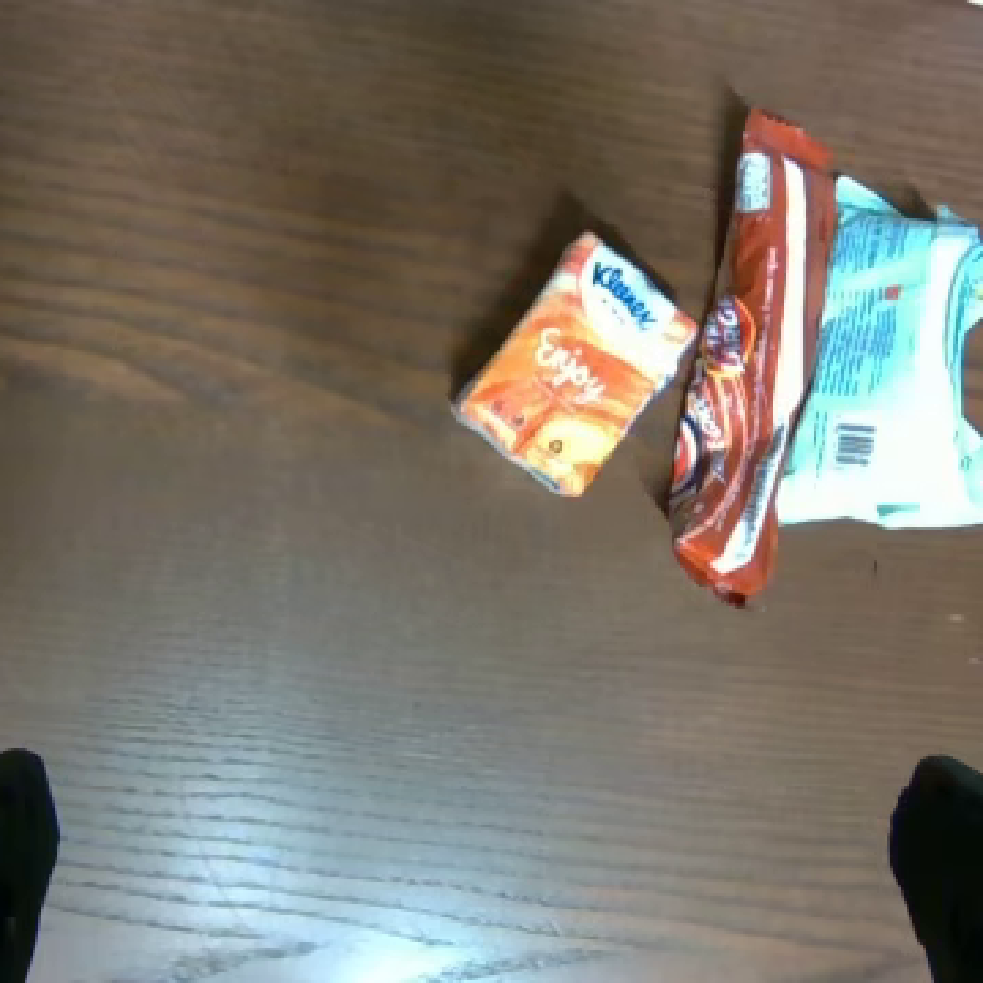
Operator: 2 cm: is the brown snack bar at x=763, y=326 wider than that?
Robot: yep
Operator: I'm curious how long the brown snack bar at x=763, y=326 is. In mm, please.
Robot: I'd put the brown snack bar at x=763, y=326 at 161 mm.
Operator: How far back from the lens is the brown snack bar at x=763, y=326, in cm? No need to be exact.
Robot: That's 30 cm.
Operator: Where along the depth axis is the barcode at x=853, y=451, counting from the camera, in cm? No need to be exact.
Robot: Approximately 30 cm.
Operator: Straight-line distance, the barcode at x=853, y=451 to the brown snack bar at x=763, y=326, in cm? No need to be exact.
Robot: Estimated: 5 cm.
